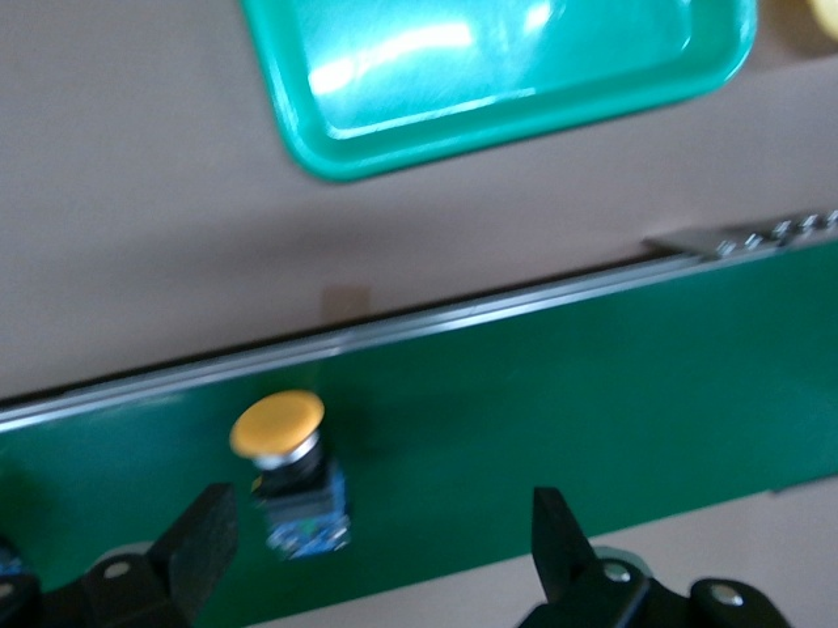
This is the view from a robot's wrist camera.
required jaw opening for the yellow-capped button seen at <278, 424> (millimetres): 45
